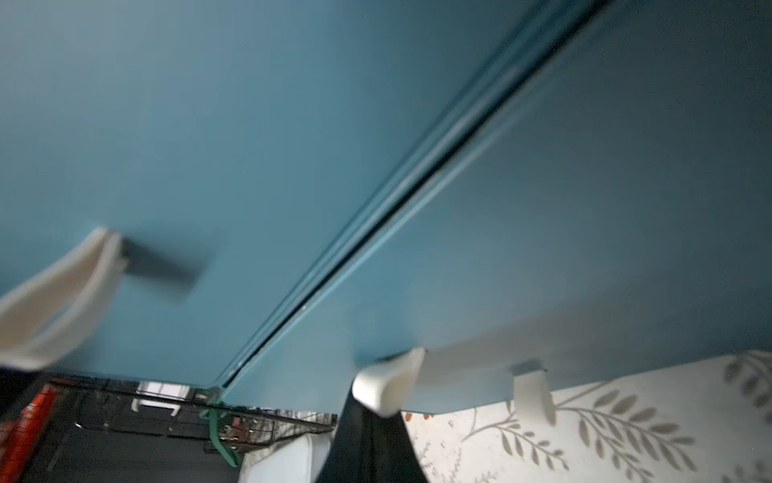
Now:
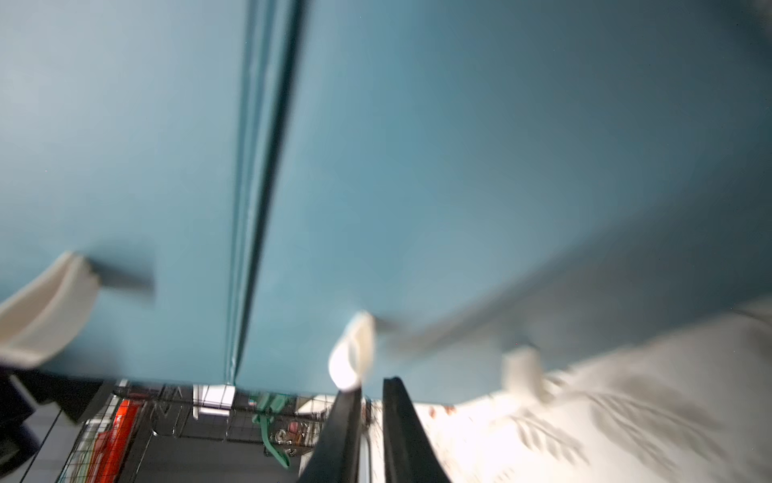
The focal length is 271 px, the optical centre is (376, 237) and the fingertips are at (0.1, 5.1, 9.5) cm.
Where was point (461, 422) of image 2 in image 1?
[440, 428]
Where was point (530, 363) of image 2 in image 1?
[540, 384]
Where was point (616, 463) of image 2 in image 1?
[595, 470]
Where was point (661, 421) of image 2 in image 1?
[641, 436]
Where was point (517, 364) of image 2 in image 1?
[525, 384]
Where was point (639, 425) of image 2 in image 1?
[621, 438]
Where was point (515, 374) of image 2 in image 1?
[522, 388]
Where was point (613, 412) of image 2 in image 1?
[597, 426]
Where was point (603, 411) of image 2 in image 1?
[588, 425]
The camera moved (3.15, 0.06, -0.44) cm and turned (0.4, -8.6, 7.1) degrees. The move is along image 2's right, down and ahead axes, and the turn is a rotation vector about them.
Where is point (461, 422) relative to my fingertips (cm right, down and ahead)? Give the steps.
Same point in image 1: (440, 428)
Lens distortion: small
Corrected for the turn = (440, 428) rotated by (-0.4, 8.6, -7.1) degrees = (511, 429)
Shift in x = 511 - 461 = 50 px
Pixels from centre = 511 - 376 = 135 px
Depth = (focal length * move right - pixels from centre * move ahead) / shift = (271 * 3.15 - 135 * (-0.44)) / 50 = (853.65 - (-59.4)) / 50 = 913.05 / 50 = 18.3 cm
Right of the camera ≈ 5.8 cm
Down from the camera ≈ 11.7 cm
From the fingertips = (right, down, depth) - fingertips = (5.8, 11.7, 18.3) - (0.1, 5.1, 9.5) = (5.7, 6.6, 8.8) cm
If I closed now, would that point be between the fingertips? no
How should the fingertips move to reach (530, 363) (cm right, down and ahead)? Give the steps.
Same point in image 1: (540, 384)
Lens distortion: small
Corrected for the turn = (540, 384) rotated by (-0.4, 8.6, -7.1) degrees = (623, 377)
Shift in x = 623 - 530 = 93 px
Pixels from centre = 623 - 376 = 247 px
Depth = (focal length * move right - pixels from centre * move ahead) / shift = (271 * 3.15 - 247 * (-0.44)) / 93 = (853.65 - (-108.68)) / 93 = 962.33 / 93 = 10.3 cm
Right of the camera ≈ 5.8 cm
Down from the camera ≈ 4.5 cm
From the fingertips = (right, down, depth) - fingertips = (5.8, 4.5, 10.3) - (0.1, 5.1, 9.5) = (5.7, -0.6, 0.8) cm
If I closed now, would that point be between the fingertips? no
